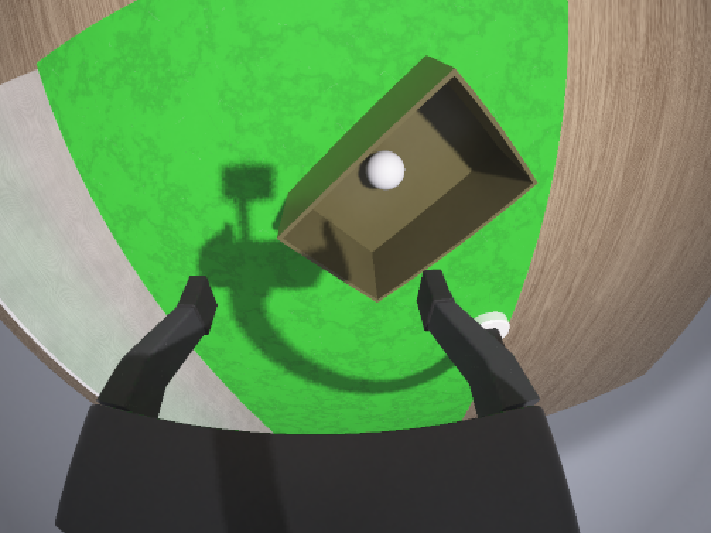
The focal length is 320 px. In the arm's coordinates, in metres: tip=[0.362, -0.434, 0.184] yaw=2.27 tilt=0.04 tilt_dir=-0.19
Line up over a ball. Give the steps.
Ball: pixel (385, 170)
Where the gripper would land: (327, 129)
Gap right in the picture ≈ 0.055 m
Gap up in the picture ≈ -0.026 m
Picture right, in the arm's axes = (cos(yaw), sin(yaw)) = (cos(2.27), sin(2.27)) = (-0.644, 0.765)
Picture up, in the arm's axes = (-sin(yaw), cos(yaw)) = (-0.765, -0.644)
Move = gap right * picture right + gap up * picture up = 0.055 * (-0.644, 0.765) + (-0.026) * (-0.765, -0.644) = (-0.016, 0.059) m
Target = tip + move = (0.362, -0.434) + (-0.016, 0.059) = (0.346, -0.375) m
Length of the move = sqrt((-0.016)^2 + 0.059^2) = 0.061 m
Already lined up (within 0.02 m)? 0.061 >= 0.02, so no
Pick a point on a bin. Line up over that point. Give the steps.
Bin: pixel (429, 195)
Where the gripper would land: (327, 129)
Gap right in the picture ≈ 0.114 m
Gap up in the picture ≈ -0.077 m
Picture right, in the arm's axes = (cos(yaw), sin(yaw)) = (cos(2.27), sin(2.27)) = (-0.644, 0.765)
Picture up, in the arm's axes = (-sin(yaw), cos(yaw)) = (-0.765, -0.644)
Move = gap right * picture right + gap up * picture up = 0.114 * (-0.644, 0.765) + (-0.077) * (-0.765, -0.644) = (-0.015, 0.137) m
Target = tip + move = (0.362, -0.434) + (-0.015, 0.137) = (0.347, -0.297) m
Length of the move = sqrt((-0.015)^2 + 0.137^2) = 0.138 m
Already lined up (within 0.02 m)? 0.138 >= 0.02, so no
